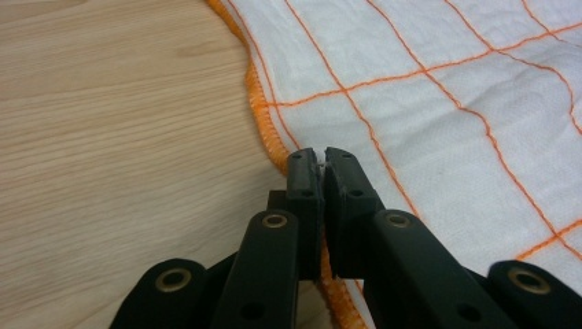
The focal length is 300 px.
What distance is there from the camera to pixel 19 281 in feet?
0.314

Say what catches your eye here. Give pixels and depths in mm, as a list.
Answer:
- cloth [439, 103]: 144 mm

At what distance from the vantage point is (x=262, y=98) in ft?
0.447

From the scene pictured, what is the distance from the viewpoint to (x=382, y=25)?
16.9cm

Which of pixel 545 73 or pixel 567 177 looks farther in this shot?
pixel 545 73

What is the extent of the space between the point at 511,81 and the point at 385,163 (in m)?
0.092

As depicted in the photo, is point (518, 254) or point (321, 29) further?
point (321, 29)

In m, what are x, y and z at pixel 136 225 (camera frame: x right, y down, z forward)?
(-0.056, 0.022, 0.107)

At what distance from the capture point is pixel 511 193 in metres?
0.123

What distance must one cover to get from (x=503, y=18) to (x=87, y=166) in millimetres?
237

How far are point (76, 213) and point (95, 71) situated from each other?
0.069m

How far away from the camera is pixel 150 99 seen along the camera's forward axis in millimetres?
133

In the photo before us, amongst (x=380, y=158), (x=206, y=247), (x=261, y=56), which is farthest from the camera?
(x=261, y=56)

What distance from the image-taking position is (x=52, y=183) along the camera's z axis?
111mm

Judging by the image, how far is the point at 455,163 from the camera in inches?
5.06

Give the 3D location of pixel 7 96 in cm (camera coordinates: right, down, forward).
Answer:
(-12.2, -2.9, 12.7)

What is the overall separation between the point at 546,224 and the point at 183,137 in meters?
0.152

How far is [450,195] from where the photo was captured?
0.121m
